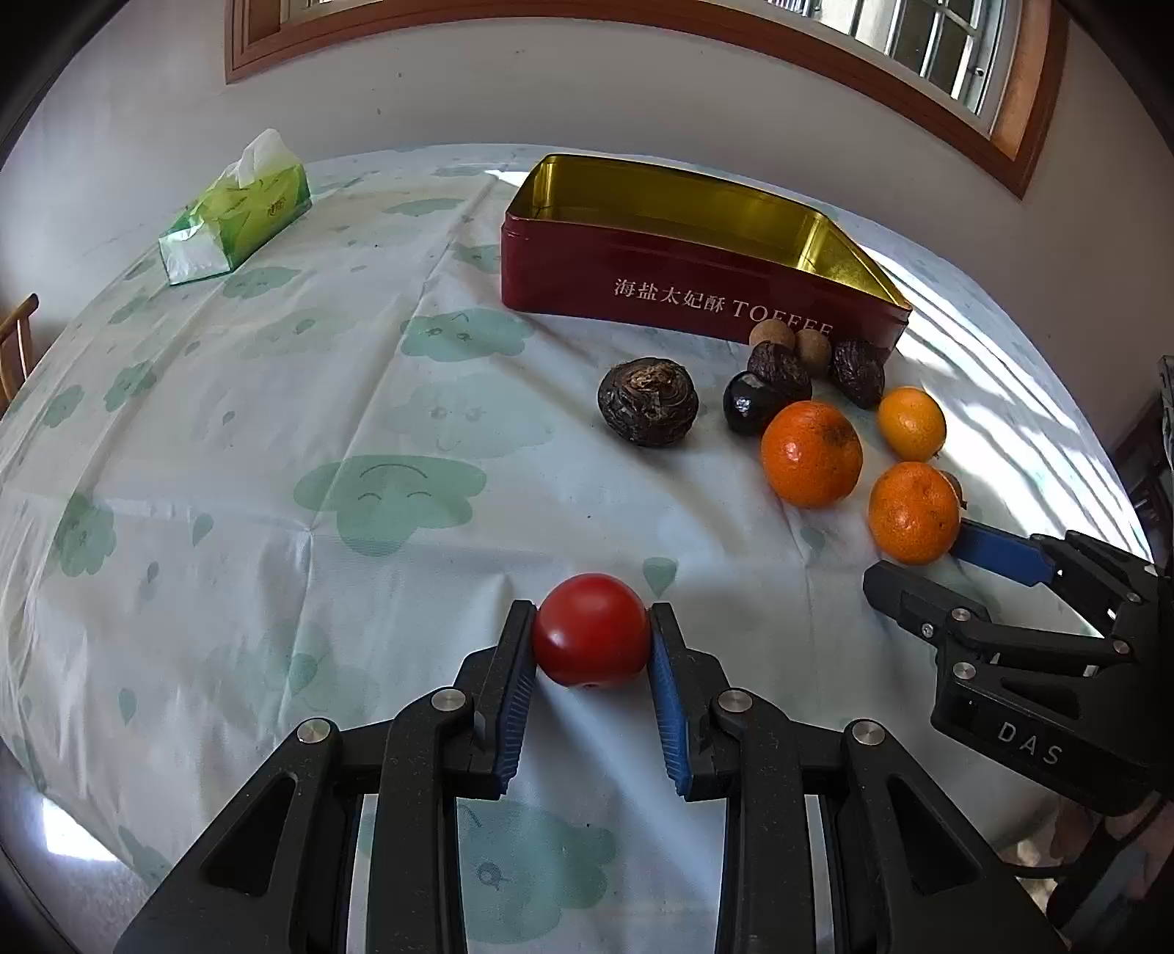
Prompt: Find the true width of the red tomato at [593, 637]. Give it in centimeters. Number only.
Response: 3

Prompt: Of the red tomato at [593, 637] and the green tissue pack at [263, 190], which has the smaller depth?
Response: red tomato

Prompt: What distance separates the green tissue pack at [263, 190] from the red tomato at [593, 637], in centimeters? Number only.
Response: 44

